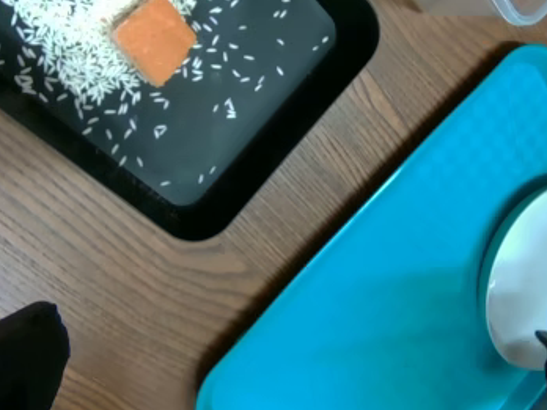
Tell me the sideways distance I'd have to cover to line up with the black tray at <192, 205>. Answer in a sentence. The lateral shift required before the jaws line up with the black tray at <192, 205> is 7.6cm left.
What's the left-right separation from the fingertips to the teal tray at <363, 354>? Answer in a sentence. Laterally, the teal tray at <363, 354> lies away from the gripper tips by 4.6cm right.
If the end effector travels 31cm straight along where it's pointed, does it stop short of the black tray at <192, 205>? Answer yes or no. No.
How far does the hand have to reach forward to get level with the teal tray at <363, 354>? Answer in a sentence. Along the gripper's pointing direction, the teal tray at <363, 354> lies ahead of the fingertips by 23.0cm.
